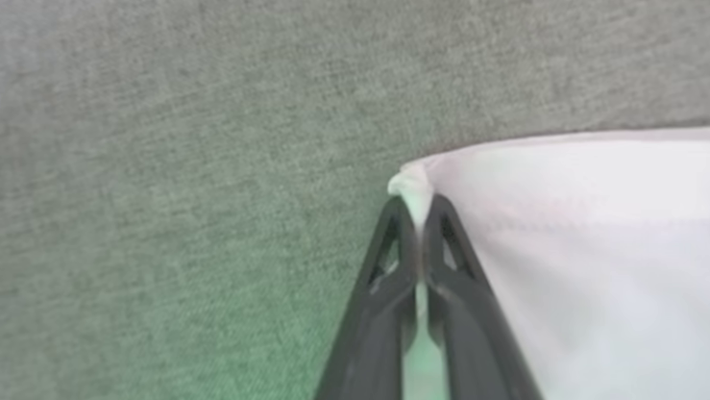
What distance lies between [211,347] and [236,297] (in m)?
0.01

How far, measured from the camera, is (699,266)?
10.4cm

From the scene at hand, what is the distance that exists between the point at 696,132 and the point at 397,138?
0.240 feet

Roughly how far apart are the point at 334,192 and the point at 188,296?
0.04m

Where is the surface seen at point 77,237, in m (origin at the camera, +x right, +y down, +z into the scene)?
(-0.066, 0.009, 0.123)

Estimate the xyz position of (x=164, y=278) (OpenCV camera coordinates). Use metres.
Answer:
(-0.045, 0.018, 0.122)

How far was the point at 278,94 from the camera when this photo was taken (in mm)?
113

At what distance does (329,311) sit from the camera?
11.8 cm

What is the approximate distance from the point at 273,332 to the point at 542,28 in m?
0.10

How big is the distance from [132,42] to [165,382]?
3.24 inches

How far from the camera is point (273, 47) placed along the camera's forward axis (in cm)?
11.2

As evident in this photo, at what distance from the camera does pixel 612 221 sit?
0.347 ft

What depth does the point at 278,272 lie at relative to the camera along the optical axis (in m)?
0.12

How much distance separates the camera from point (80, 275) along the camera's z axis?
0.12 m

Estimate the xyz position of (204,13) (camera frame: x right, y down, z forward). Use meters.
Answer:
(-0.036, -0.044, 0.113)

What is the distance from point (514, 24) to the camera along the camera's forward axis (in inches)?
4.13

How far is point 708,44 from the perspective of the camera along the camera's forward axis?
0.329 feet

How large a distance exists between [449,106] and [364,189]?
2.8 cm
